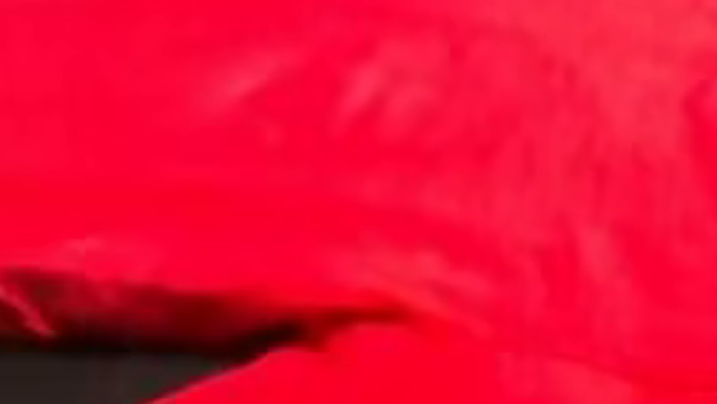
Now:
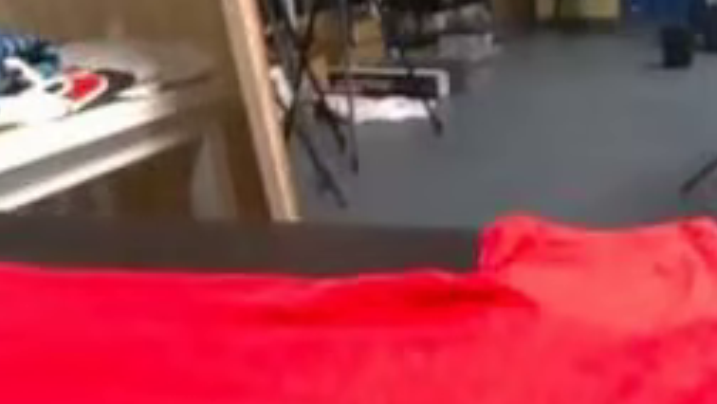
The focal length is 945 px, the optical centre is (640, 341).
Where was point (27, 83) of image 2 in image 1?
out of view
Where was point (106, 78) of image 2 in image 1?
out of view
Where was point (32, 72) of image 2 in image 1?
out of view
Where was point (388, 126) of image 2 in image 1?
out of view
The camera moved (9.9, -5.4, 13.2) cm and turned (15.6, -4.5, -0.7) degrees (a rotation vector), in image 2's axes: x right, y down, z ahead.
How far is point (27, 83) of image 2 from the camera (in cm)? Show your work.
In image 1: out of view, so can't triangulate
Estimated depth ≈ 96.4 cm
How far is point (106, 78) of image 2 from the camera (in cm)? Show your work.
In image 1: out of view, so can't triangulate
Estimated depth ≈ 104.3 cm
